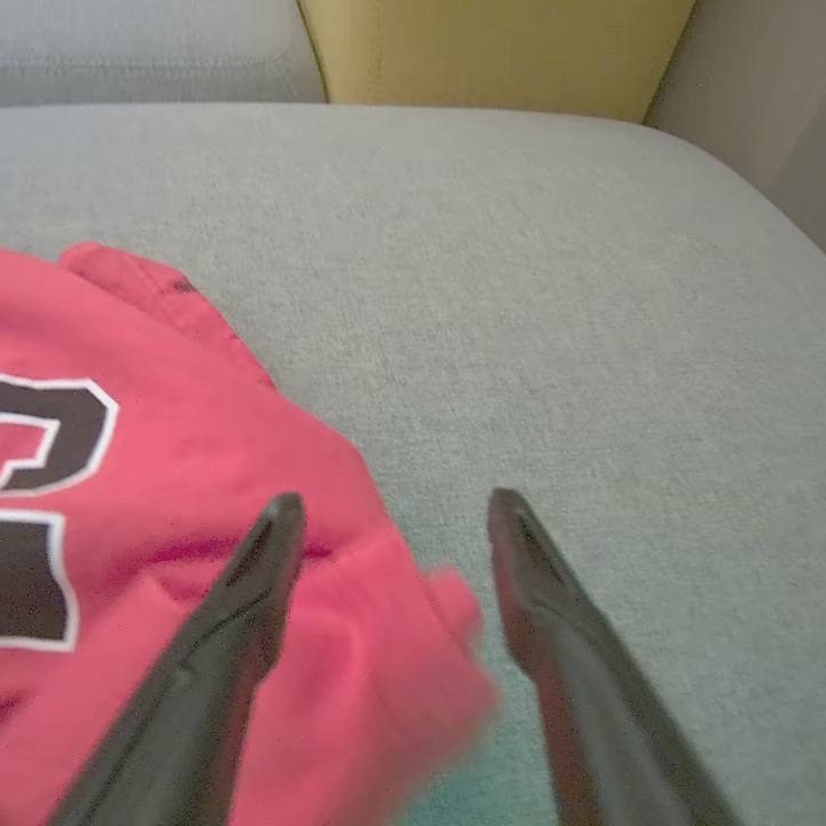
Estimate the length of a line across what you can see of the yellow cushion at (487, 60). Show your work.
Physical span: about 30.2 cm
Opposite edges: (319, 60), (668, 60)
Apparent span = 668 - 319 = 349 px
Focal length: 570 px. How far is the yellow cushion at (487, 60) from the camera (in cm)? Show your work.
Distance from the camera = focal length * physical span / apparent span = 570 * 30.2 / 349 = 49.3 cm
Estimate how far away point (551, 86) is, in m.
0.471
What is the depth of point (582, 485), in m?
0.202
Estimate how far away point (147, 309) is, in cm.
20.1
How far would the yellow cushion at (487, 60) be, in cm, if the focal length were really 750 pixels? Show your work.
Distance from the camera = focal length * physical span / apparent span = 750 * 30.2 / 349 = 64.9 cm
